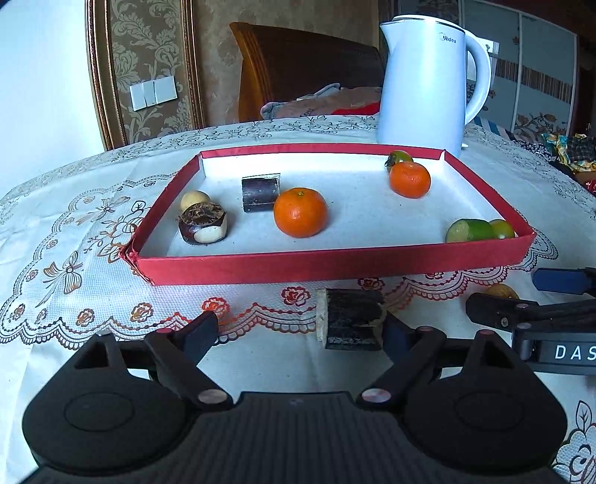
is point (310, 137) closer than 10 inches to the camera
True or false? False
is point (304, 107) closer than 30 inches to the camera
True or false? False
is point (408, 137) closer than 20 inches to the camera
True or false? True
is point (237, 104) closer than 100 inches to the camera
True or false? True
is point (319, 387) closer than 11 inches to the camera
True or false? True
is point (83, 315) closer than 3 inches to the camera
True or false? False
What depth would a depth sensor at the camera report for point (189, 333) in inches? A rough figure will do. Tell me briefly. Close to 4 inches.
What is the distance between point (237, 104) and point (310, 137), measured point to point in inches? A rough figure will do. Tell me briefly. Around 34 inches, point to point.
